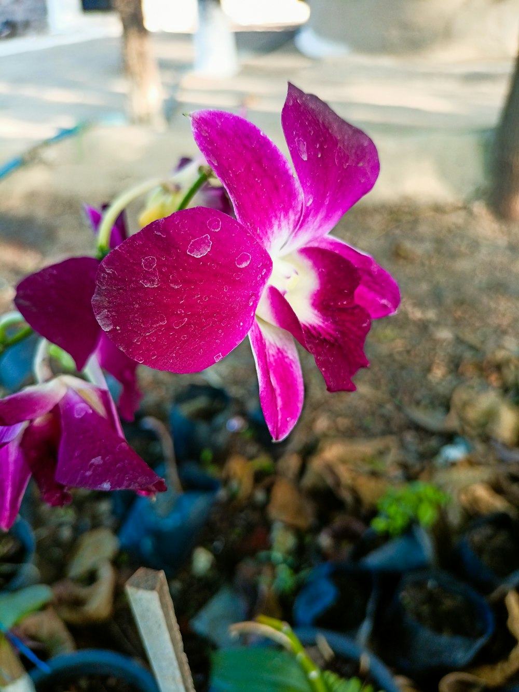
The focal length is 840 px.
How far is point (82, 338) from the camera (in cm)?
36.8
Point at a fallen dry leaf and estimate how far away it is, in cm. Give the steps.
Position in the image: (353, 468)
Edge pixels: (303, 476), (396, 460)
Size in pixels = sqrt((396 - 303)^2 + (476 - 460)^2) = 94 px
Actual size ≈ 9.5 cm
Distance = focal length * actual size / size in pixels = 840 * 9.5 / 94 = 84.9 cm
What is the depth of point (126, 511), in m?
0.798
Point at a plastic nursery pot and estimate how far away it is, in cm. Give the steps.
Position in the image: (434, 625)
Edge pixels: (380, 652), (483, 598)
Size in pixels = sqrt((483 - 380)^2 + (652 - 598)^2) = 116 px
Actual size ≈ 9.5 cm
Distance = focal length * actual size / size in pixels = 840 * 9.5 / 116 = 68.8 cm
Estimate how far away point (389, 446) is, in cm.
90.1
